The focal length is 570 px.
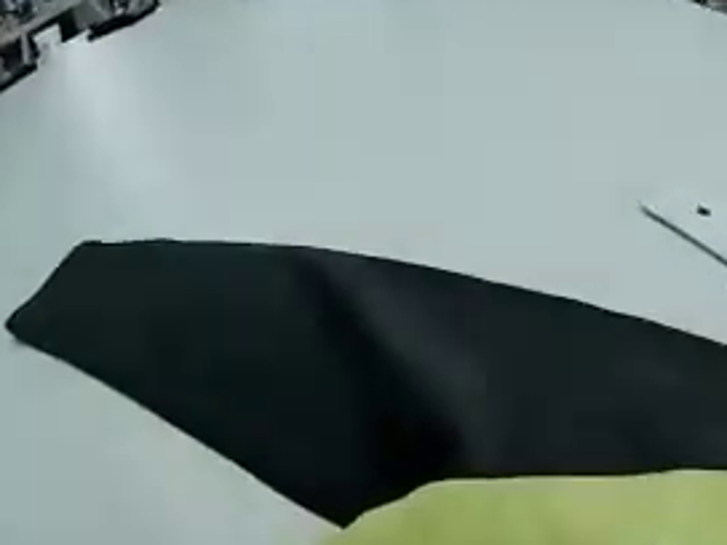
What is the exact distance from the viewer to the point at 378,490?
18.6 cm

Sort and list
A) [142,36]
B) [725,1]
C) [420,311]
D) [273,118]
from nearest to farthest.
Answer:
[420,311] < [273,118] < [142,36] < [725,1]

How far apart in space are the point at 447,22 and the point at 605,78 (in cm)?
23.5

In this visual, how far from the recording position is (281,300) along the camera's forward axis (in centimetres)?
27.3

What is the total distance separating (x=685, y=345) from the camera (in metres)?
0.210

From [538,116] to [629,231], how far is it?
149 millimetres

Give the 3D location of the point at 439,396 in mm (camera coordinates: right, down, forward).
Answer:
(29, 48, 211)

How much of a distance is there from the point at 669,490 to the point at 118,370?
0.249 m

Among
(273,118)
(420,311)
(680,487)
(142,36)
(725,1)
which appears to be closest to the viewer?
(680,487)

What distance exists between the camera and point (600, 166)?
331 mm

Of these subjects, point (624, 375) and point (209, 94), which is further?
point (209, 94)

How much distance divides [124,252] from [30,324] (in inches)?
2.92

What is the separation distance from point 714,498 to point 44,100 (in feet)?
3.148

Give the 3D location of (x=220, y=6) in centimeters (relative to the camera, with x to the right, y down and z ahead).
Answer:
(-27.9, -51.5, 96.2)

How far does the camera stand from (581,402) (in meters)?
0.198

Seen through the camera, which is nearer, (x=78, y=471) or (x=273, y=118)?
(x=78, y=471)

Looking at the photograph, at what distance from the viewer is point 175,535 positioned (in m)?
0.187

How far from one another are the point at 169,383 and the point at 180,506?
6.5cm

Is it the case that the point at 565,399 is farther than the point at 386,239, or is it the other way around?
the point at 386,239

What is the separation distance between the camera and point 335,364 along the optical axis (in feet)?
0.770

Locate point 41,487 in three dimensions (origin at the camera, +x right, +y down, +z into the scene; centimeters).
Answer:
(-15.2, 8.4, 21.6)

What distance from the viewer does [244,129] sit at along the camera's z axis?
0.447 meters

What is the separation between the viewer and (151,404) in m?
0.238
